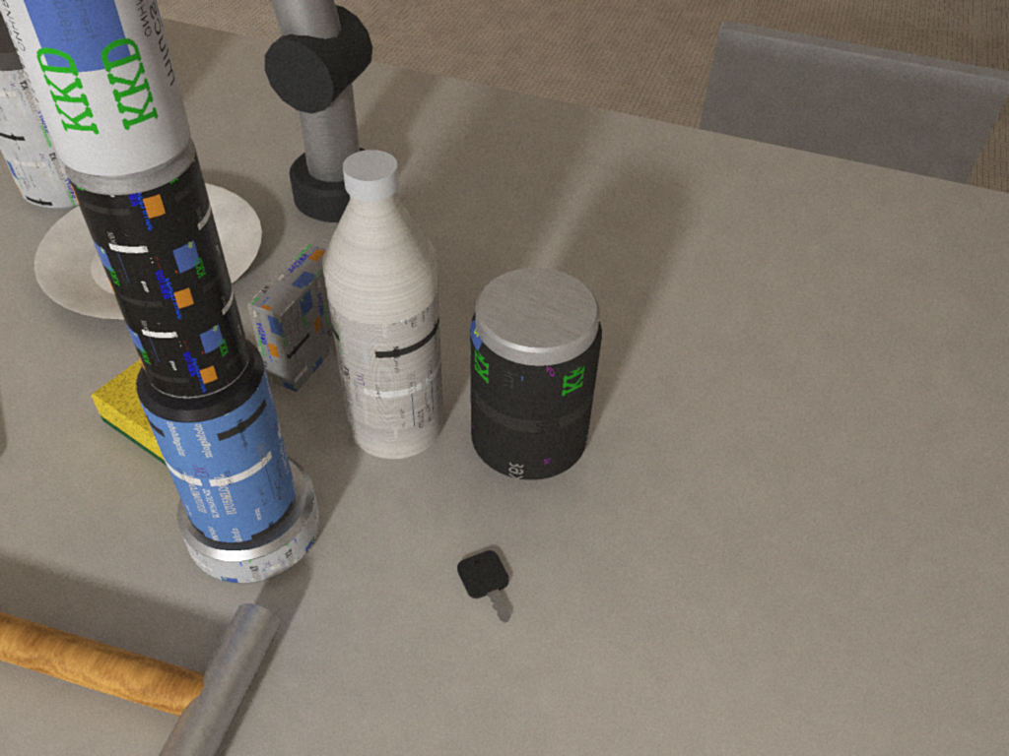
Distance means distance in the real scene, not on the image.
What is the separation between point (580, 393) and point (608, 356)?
0.145 m

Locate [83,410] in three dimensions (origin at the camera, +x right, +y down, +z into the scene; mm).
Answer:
(-308, 24, 660)

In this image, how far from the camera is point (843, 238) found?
0.817 metres

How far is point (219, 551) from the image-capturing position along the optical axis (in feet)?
1.783

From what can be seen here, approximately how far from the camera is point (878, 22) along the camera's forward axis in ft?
8.959

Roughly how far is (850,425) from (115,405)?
0.528 meters

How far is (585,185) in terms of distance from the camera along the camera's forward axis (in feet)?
2.834

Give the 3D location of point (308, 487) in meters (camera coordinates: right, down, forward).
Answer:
(-0.125, 0.070, 0.577)

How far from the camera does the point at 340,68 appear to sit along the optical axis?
0.716 m

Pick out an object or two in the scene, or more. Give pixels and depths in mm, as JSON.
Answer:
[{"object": "bottle", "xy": [384, 314], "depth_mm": 534}, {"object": "jar", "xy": [533, 371], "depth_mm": 543}]

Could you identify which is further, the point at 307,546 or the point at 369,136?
the point at 369,136

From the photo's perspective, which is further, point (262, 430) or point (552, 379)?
point (552, 379)

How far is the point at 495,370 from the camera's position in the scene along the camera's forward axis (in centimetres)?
55.1

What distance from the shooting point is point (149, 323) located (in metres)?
0.420

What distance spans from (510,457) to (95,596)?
275 mm

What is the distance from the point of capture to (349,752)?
1.635ft

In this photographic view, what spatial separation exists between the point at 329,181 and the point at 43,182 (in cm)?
25.0

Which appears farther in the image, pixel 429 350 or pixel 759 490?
pixel 759 490
